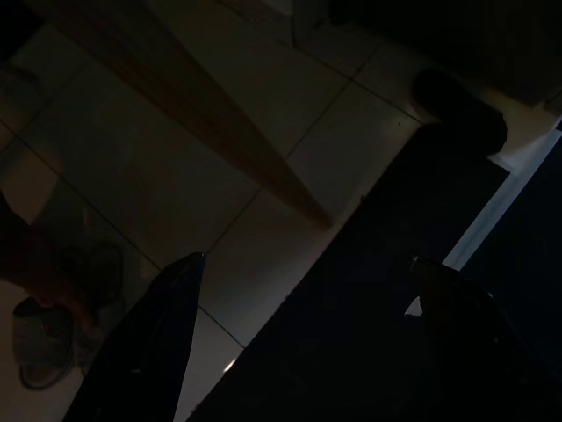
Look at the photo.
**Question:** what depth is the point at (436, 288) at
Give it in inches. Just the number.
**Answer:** 4

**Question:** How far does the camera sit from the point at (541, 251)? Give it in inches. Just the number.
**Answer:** 15

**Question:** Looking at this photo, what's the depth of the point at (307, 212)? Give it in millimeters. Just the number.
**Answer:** 385

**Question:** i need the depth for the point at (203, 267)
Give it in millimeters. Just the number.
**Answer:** 110

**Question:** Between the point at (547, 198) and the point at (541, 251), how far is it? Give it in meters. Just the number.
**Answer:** 0.06

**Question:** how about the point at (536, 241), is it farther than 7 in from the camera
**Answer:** yes

